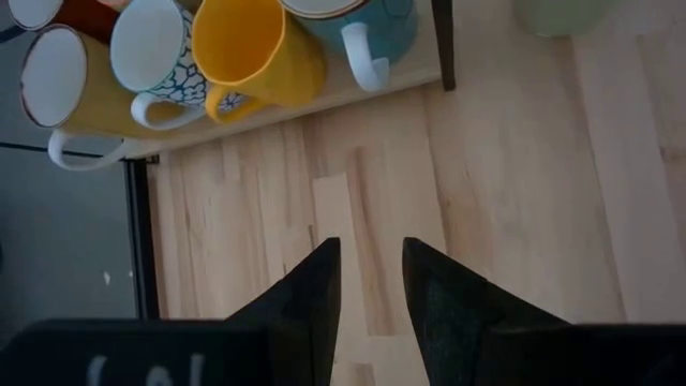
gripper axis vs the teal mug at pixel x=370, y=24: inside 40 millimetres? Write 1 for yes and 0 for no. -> 0
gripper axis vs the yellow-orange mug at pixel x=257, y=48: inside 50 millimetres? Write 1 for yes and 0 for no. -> 0
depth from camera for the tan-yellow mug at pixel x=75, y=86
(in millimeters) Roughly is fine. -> 303 millimetres.
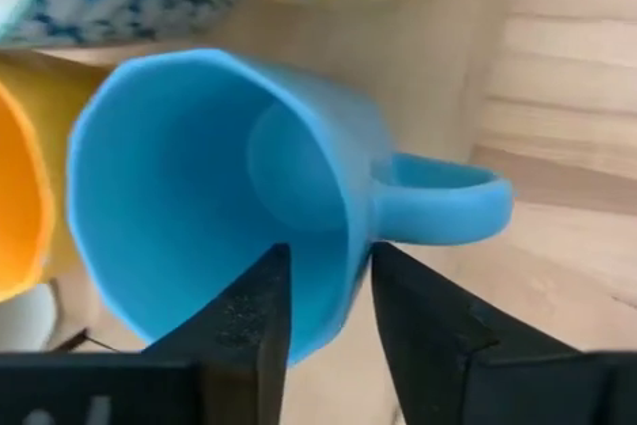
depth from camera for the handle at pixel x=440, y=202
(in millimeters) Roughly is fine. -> 110 millimetres.
